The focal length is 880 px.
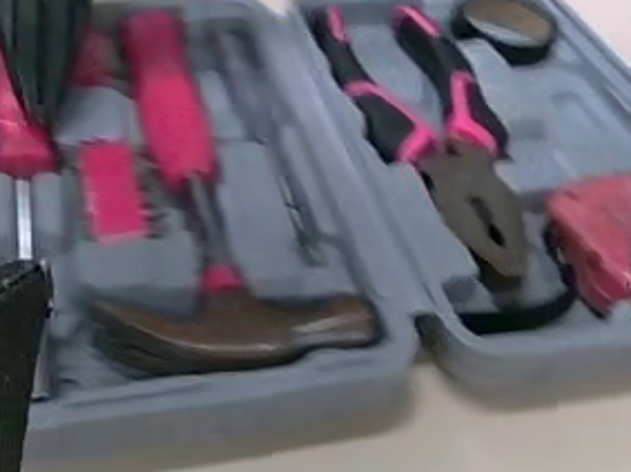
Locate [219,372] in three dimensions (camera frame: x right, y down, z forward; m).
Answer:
(-0.025, 0.035, 0.226)

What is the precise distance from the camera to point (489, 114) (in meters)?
0.312

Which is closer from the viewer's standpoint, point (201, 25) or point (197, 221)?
point (197, 221)

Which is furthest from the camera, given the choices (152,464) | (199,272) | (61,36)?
(61,36)

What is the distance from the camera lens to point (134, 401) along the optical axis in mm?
213

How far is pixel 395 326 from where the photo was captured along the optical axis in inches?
9.37

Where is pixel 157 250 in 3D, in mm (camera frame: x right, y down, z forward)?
(-47, 4, 253)

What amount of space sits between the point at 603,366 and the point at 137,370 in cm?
13.0

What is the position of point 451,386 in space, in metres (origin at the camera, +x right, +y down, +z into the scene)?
(0.038, 0.041, 0.243)

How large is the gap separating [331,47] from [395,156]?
2.61 inches

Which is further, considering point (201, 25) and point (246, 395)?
point (201, 25)

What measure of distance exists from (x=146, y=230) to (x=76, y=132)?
0.054m

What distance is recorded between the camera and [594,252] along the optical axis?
26.1cm

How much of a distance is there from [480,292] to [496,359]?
0.027m

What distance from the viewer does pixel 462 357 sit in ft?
0.782

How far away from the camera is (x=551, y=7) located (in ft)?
1.254

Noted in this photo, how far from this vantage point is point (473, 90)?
321mm

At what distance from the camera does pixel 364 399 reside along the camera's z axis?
0.753 feet

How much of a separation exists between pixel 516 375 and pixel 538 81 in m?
0.148

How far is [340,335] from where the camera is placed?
23.3 cm

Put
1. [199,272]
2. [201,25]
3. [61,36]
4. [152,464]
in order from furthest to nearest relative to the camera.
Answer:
[201,25]
[61,36]
[199,272]
[152,464]

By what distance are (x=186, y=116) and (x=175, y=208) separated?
40 mm
